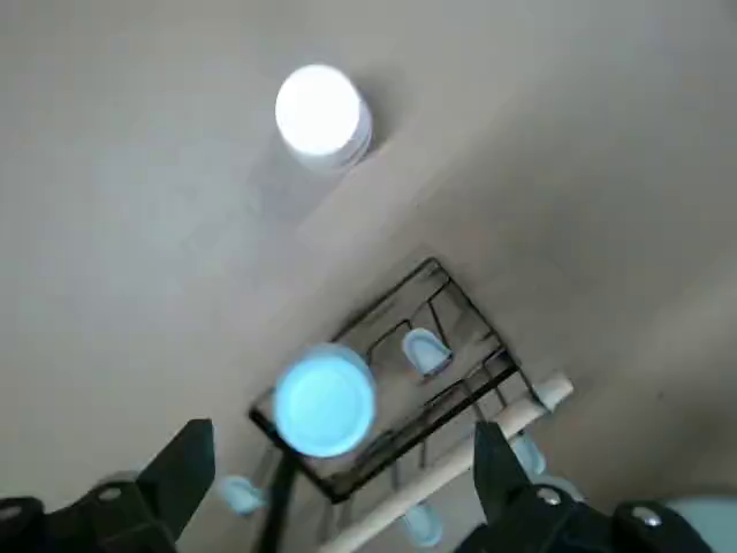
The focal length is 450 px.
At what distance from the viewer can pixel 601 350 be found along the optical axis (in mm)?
418

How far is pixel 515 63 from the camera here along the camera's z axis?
1.203 ft

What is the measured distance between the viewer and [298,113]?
0.29 metres

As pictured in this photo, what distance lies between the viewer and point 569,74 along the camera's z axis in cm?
36.9

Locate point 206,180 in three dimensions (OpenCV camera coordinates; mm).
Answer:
(-141, -88, 383)

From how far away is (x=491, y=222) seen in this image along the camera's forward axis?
39.3 centimetres

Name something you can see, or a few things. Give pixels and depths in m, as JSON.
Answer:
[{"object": "white cup", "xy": [323, 112], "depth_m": 0.294}, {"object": "blue cup", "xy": [327, 401], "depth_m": 0.247}]

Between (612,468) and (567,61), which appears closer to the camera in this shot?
(567,61)

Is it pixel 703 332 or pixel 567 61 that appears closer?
pixel 567 61

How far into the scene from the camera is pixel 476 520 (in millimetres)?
455

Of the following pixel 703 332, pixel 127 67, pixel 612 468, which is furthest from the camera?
pixel 612 468

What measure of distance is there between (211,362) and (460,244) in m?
0.25

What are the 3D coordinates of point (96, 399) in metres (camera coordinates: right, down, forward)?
(-0.262, 0.111, 0.423)

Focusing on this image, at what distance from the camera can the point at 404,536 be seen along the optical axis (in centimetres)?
45.7

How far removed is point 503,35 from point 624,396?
1.140 ft

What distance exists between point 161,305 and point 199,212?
0.307 feet

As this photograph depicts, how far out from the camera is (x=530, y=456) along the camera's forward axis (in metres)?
0.26

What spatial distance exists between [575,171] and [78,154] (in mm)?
426
